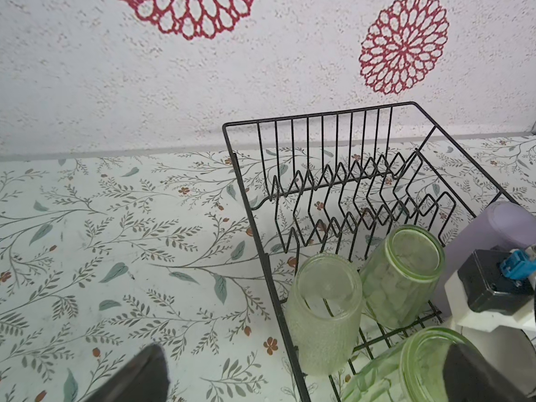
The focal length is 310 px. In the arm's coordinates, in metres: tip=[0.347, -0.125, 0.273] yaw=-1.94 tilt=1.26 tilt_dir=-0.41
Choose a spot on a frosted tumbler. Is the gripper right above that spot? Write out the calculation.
Frosted tumbler: pixel (322, 307)
Going straight down, the gripper lands: below the picture
Gap right in the picture ≈ 0.031 m
Gap up in the picture ≈ 0.082 m
Picture right, in the arm's axes = (cos(yaw), sin(yaw)) = (cos(-1.94), sin(-1.94)) = (-0.361, -0.933)
Picture up, in the arm's axes = (-sin(yaw), cos(yaw)) = (0.933, -0.361)
Move = gap right * picture right + gap up * picture up = 0.031 * (-0.361, -0.933) + 0.082 * (0.933, -0.361) = (0.065, -0.059) m
Target = tip + move = (0.347, -0.125) + (0.065, -0.059) = (0.412, -0.184) m
Distance to move = sqrt(0.065^2 + (-0.059)^2) = 0.088 m
Lined up (within 0.02 m)? 0.088 >= 0.02, so no
